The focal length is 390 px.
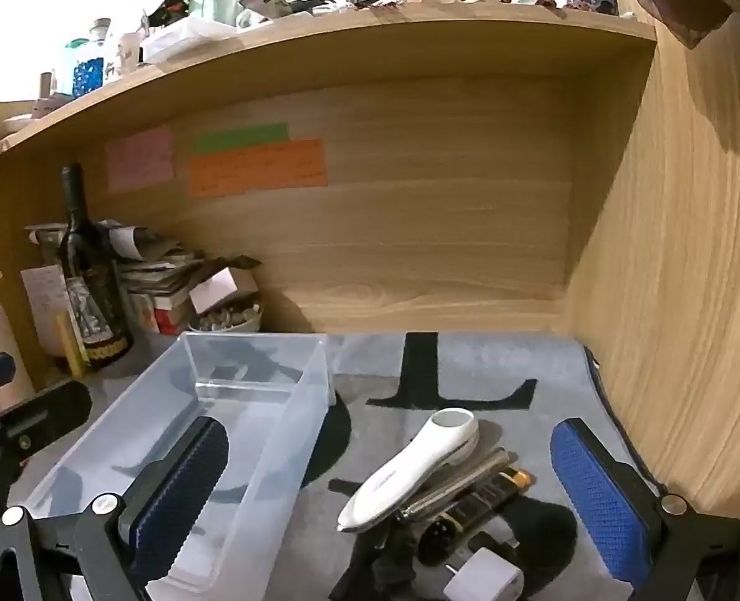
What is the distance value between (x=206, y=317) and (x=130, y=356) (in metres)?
0.119

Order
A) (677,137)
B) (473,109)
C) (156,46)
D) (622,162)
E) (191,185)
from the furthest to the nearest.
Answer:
(191,185) > (473,109) > (622,162) > (156,46) > (677,137)

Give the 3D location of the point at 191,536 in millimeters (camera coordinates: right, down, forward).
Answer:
(-133, 170, 220)

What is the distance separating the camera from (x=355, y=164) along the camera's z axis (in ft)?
1.529

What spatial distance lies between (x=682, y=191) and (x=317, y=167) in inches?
16.11

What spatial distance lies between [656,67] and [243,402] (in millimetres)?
490

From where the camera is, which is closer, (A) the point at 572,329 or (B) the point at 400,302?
(A) the point at 572,329

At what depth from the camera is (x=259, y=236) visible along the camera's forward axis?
51.9cm

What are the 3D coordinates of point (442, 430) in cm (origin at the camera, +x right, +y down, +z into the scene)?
(5.5, 10.0, 28.0)

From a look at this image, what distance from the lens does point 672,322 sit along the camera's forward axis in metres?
0.219

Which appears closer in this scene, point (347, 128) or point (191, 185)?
point (347, 128)

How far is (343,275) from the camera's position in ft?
1.711

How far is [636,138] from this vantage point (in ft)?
0.818

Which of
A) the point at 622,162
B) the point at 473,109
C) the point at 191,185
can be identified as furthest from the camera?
the point at 191,185

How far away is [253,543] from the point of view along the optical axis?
17.6cm

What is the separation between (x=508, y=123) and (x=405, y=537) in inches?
17.66

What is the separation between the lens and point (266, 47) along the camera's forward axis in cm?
24.0

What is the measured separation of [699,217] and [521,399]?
24.3cm

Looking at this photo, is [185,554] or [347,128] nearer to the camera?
[185,554]

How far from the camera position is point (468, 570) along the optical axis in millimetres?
166

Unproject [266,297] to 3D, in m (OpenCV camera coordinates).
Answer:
(-0.151, -0.005, 0.548)

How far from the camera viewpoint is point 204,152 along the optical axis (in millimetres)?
483

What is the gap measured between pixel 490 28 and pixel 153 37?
0.853 feet
